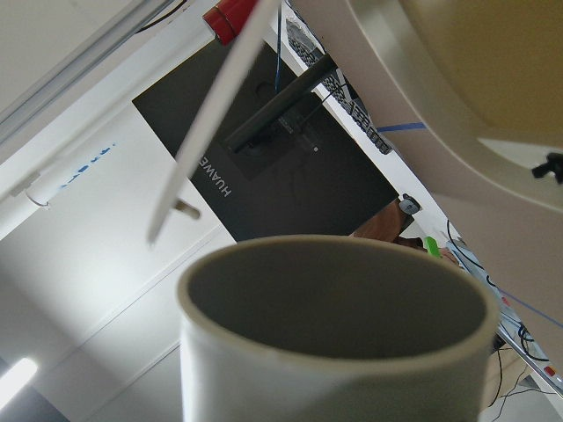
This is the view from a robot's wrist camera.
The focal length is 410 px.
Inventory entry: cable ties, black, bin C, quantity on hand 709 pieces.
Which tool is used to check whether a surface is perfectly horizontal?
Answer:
A spirit level
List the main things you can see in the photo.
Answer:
Cup, back of a monitor, cables, ceiling light
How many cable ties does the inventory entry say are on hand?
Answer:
The entry lists 709 pieces on hand.
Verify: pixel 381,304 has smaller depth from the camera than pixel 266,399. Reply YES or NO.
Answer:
NO
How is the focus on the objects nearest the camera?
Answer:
Soft and slightly blurry
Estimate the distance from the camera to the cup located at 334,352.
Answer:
About 149 mm
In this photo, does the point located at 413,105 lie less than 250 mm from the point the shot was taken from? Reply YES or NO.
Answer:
YES
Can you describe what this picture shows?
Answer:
A tilted indoor view shows a pale cup close to the camera, with the back of a dark monitor, some cables and a white wall behind it.
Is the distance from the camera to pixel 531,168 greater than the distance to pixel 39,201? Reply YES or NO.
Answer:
NO
